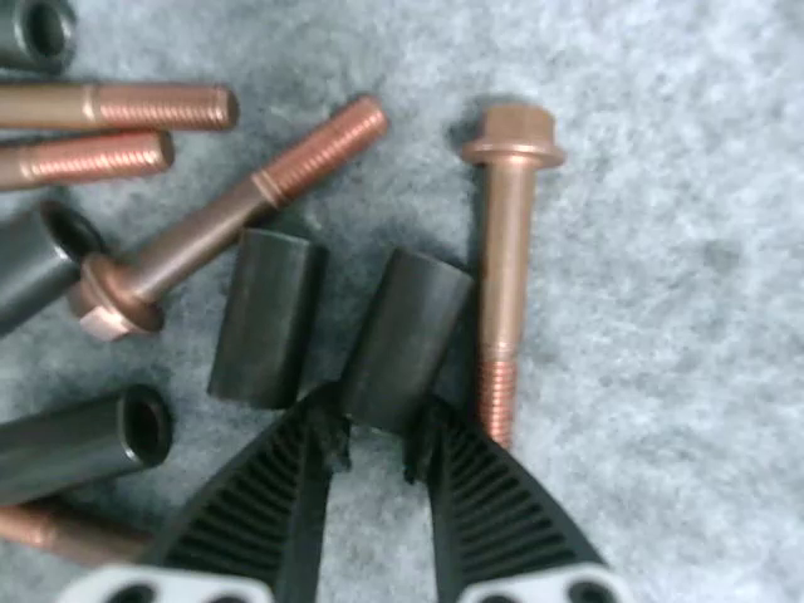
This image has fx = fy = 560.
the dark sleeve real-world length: 3cm
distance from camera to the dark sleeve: 11cm
